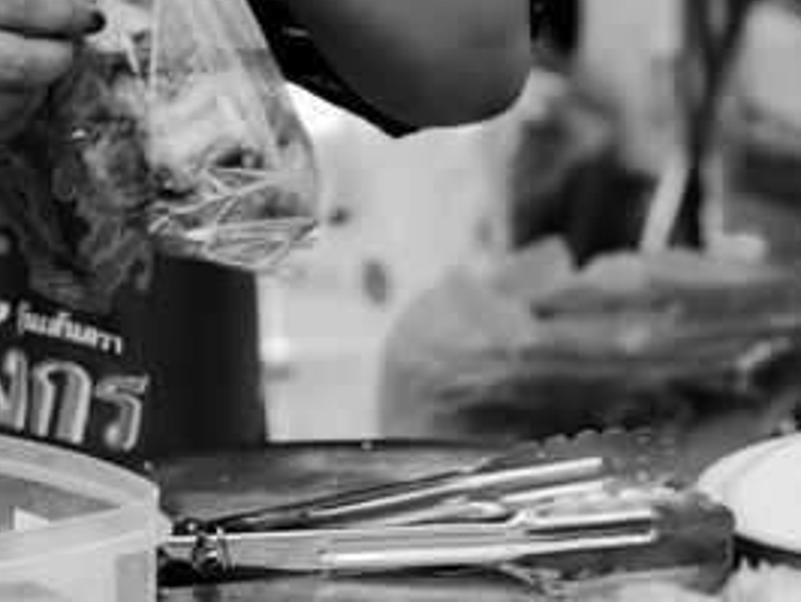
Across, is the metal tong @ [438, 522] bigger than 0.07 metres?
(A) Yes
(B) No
B

